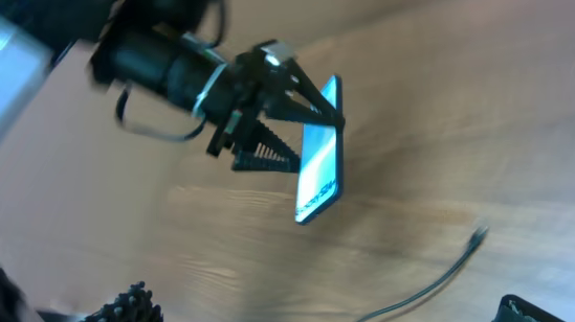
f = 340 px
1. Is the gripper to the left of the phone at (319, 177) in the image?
No
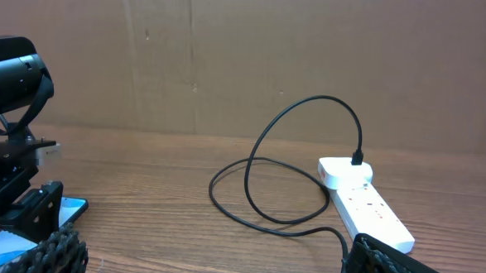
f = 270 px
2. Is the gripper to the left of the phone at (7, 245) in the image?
No
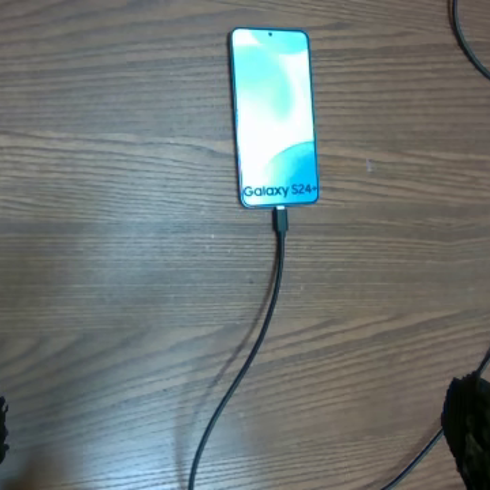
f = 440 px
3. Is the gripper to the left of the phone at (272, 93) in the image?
Yes
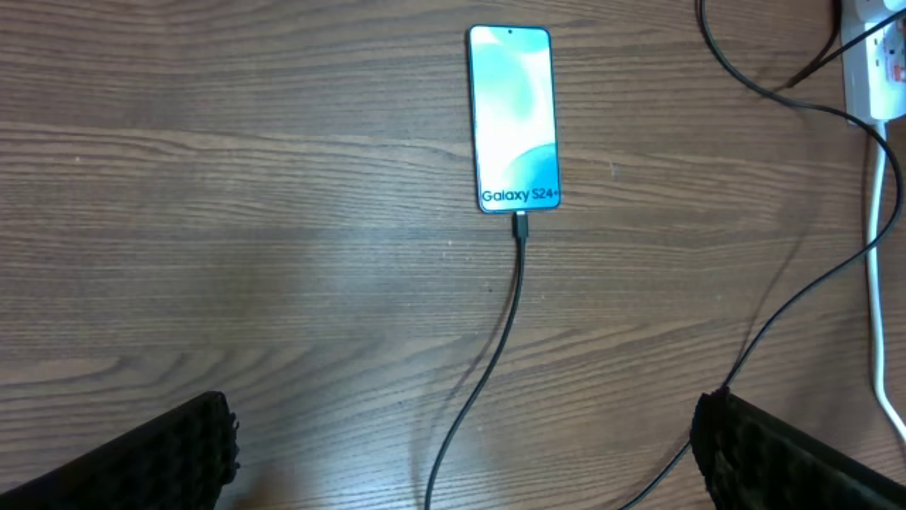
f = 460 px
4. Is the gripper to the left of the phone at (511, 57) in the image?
Yes
